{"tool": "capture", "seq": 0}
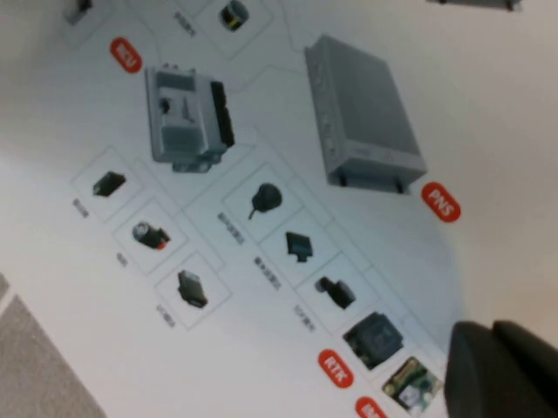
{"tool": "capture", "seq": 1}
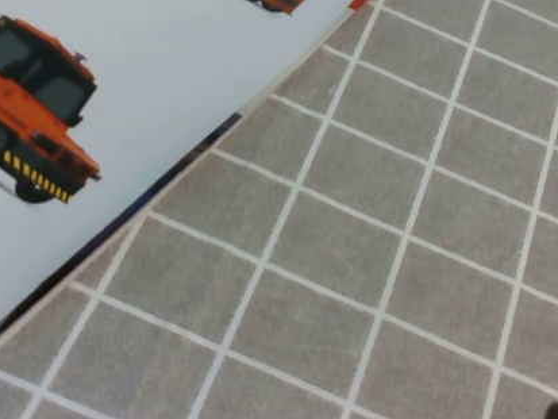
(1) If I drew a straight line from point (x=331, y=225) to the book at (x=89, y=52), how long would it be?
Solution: around 12.2 centimeters
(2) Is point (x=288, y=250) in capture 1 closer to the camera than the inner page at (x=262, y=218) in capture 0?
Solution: nope
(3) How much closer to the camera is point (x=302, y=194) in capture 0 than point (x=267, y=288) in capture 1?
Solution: 15.5 centimeters
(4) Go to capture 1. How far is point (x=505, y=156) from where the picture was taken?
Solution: around 36.2 centimeters
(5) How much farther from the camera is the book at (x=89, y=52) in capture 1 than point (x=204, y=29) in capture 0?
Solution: 18.8 centimeters
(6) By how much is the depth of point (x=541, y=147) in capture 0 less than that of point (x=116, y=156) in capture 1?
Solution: 18.0 centimeters
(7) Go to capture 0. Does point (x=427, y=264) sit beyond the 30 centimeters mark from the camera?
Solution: nope
